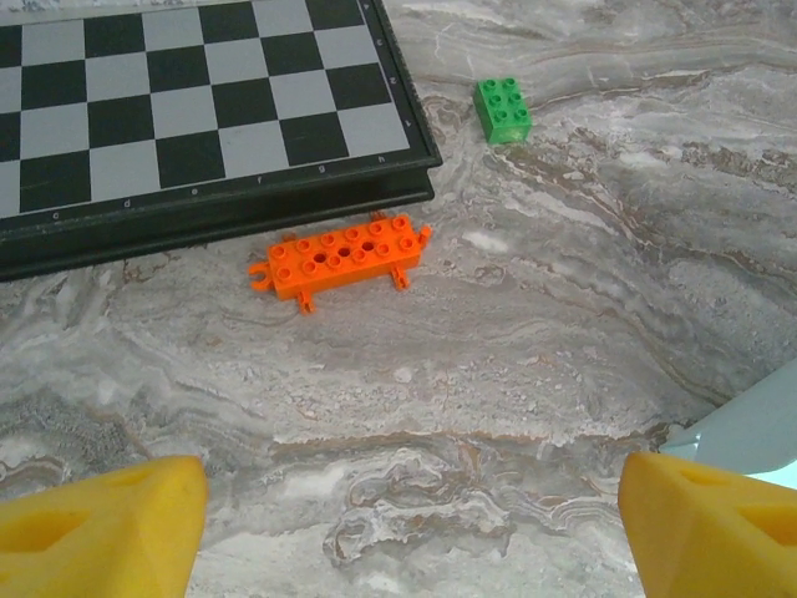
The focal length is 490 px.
<question>Should a rope on the black-and-white checkerboard at (186,112) be pulled rightwards to centre it in the frame? Format: JSON</question>
<answer>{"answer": "yes"}</answer>
<question>Suppose this photo were printed on window glass so it reads correctly from indoors. Seen from outdoors, is the small green brick at (502,109) to the left or right of the orange studded brick at (343,256)? Format: JSON</question>
<answer>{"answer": "left"}</answer>
<question>With the camera turning leftward, would whatever is at the centre of the current view leave the shot earlier or later than the black-and-white checkerboard at (186,112)? Format: JSON</question>
<answer>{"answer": "earlier"}</answer>
<question>If you rotated the image a half turn, which side of the small green brick at (502,109) would the orange studded brick at (343,256) be on, left or right? Format: JSON</question>
<answer>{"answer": "right"}</answer>
